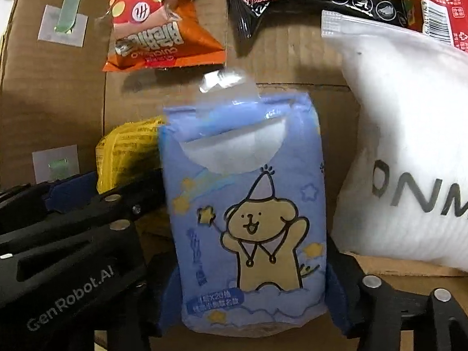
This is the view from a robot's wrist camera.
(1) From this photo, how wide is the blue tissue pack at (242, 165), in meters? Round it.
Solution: Approximately 0.05 meters.
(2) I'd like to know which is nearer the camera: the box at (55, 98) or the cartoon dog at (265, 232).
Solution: The cartoon dog.
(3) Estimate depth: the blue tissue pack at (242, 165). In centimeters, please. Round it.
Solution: Approximately 8 centimeters.
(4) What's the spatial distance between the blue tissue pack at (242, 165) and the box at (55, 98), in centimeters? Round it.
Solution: Approximately 16 centimeters.
